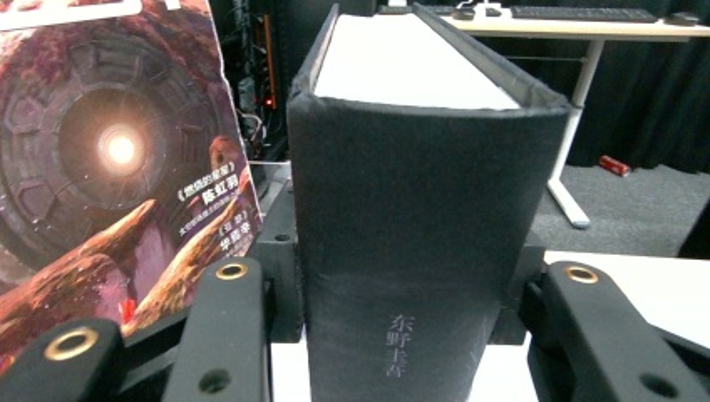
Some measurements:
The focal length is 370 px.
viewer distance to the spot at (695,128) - 1.8 m
